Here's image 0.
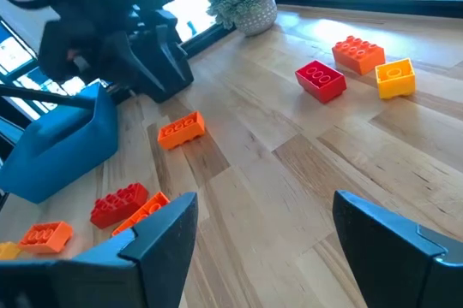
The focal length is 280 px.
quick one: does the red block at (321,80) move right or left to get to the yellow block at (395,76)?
right
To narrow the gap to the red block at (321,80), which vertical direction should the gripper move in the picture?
up
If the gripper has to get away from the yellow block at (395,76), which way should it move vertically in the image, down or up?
down
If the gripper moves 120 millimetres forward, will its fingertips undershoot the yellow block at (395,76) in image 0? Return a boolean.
True
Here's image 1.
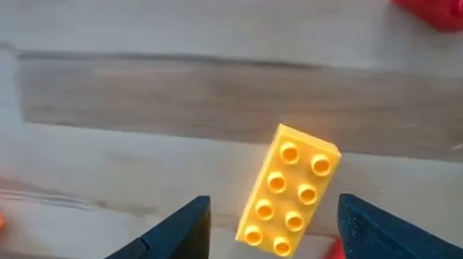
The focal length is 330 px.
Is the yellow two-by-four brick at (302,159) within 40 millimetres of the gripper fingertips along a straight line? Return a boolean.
False
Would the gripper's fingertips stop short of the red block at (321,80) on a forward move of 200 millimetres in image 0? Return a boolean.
True
